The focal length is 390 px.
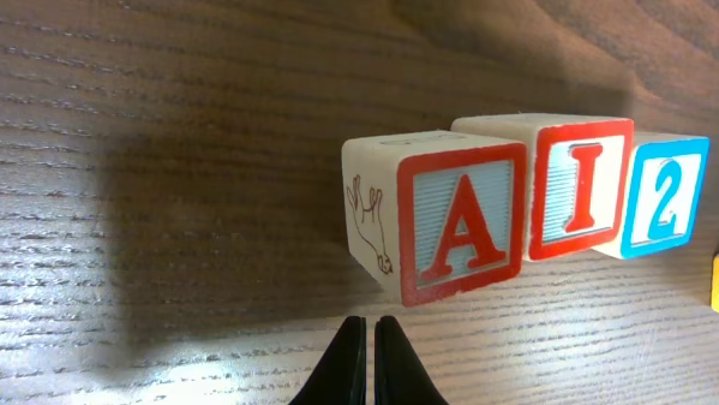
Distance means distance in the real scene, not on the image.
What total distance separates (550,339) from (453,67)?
0.104 metres

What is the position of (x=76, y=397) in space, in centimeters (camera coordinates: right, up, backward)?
(-6.1, -4.2, -8.6)

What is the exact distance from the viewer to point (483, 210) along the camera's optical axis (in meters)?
0.075

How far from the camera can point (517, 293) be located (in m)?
0.128

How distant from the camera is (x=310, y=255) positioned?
0.098m

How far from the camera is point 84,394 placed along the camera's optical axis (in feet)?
0.282

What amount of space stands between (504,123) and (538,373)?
104mm

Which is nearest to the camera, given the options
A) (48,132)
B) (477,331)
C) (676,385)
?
(48,132)

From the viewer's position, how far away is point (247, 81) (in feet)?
0.272

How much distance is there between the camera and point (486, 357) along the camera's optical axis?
130 mm

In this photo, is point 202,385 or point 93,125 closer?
point 93,125

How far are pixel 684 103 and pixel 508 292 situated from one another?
0.096 meters

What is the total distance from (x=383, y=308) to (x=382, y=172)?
0.171ft

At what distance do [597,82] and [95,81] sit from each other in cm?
13.3

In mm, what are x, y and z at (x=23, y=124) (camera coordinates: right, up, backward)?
(-61, 14, -71)

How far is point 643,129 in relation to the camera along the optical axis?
0.133m

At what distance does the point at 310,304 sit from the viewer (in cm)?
10.1

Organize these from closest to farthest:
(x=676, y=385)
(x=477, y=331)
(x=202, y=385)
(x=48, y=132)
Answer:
(x=48, y=132) → (x=202, y=385) → (x=477, y=331) → (x=676, y=385)

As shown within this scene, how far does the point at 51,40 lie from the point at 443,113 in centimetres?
8.4

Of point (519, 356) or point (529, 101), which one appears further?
point (519, 356)

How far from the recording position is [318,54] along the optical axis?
8.7 cm

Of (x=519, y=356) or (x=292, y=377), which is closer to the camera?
(x=292, y=377)

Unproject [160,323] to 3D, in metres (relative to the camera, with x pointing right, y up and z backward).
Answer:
(-0.045, -0.027, -0.088)
